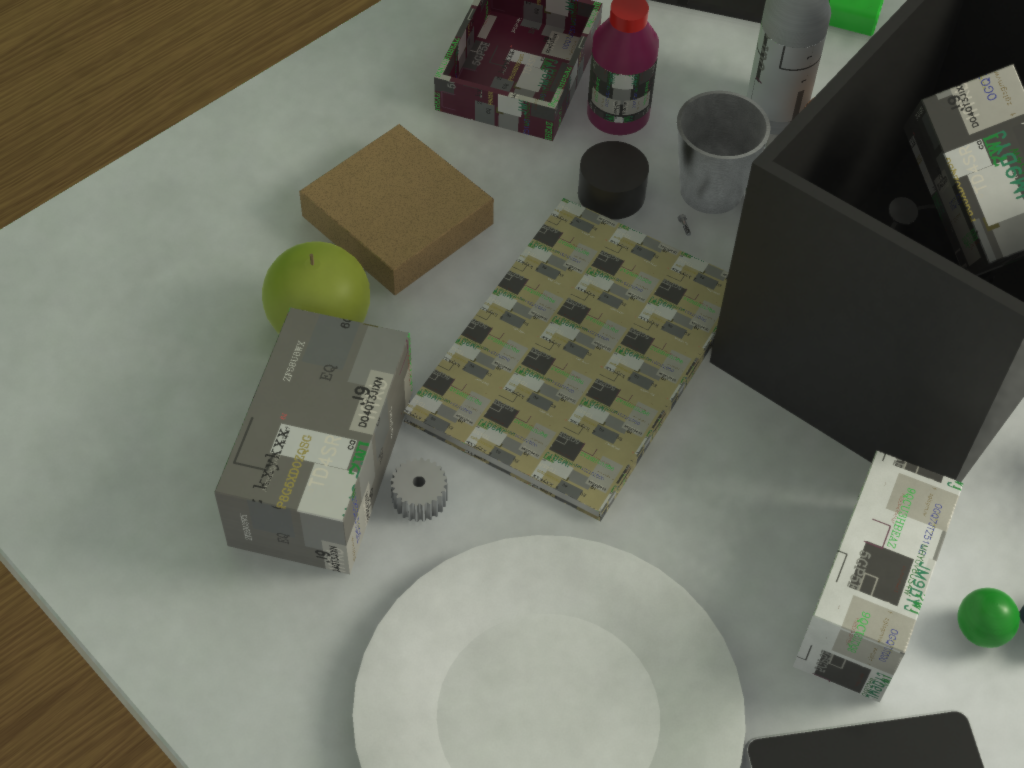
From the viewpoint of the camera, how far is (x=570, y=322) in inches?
47.83

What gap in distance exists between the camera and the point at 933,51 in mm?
1221

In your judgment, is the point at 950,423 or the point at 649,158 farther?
the point at 649,158

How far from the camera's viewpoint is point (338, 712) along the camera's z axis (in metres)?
1.047

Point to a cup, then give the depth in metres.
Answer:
(719, 135), 1.297 metres

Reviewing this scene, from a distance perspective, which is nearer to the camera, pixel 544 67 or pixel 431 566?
pixel 431 566

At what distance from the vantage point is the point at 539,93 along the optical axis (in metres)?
1.364

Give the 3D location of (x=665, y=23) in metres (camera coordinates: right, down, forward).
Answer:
(0.135, -0.317, 1.420)

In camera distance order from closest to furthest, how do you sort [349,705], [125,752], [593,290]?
[349,705] → [593,290] → [125,752]

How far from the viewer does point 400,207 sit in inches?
49.26

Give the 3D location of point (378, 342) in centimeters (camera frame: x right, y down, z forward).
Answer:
(-9.3, -2.9, 112.6)

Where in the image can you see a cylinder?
(613, 179)

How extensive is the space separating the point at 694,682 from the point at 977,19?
54.7 cm

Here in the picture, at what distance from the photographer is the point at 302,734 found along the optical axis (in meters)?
1.038

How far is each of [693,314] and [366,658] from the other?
36.9 cm

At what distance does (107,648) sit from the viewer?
1069 mm

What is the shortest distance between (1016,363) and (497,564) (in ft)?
1.192

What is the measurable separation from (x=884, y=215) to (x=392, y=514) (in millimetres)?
473

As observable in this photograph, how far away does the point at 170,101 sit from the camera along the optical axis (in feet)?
7.176
